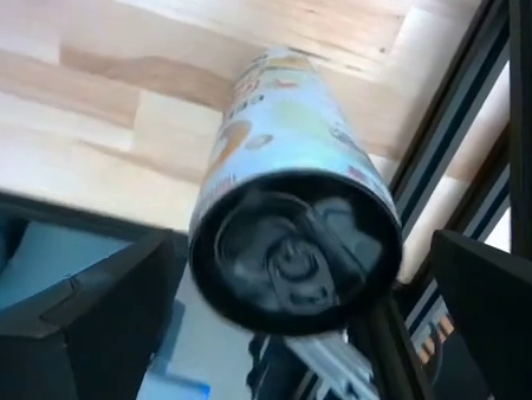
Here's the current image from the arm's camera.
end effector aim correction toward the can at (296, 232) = 0.5 centimetres to the left, 0.9 centimetres up
